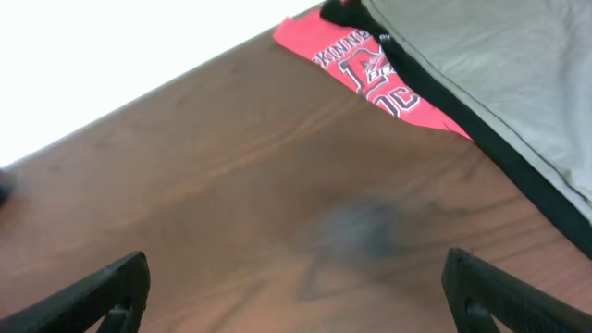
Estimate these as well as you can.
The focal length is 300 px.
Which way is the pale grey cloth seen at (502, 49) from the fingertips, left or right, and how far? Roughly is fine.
28 centimeters to the right or so.
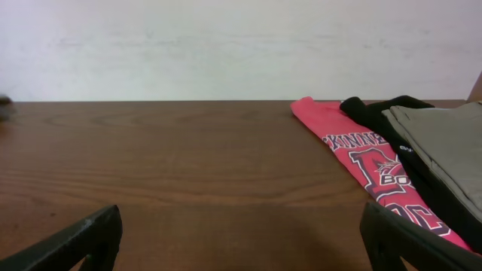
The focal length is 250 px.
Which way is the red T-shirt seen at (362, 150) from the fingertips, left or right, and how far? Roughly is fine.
21 centimeters to the right or so.
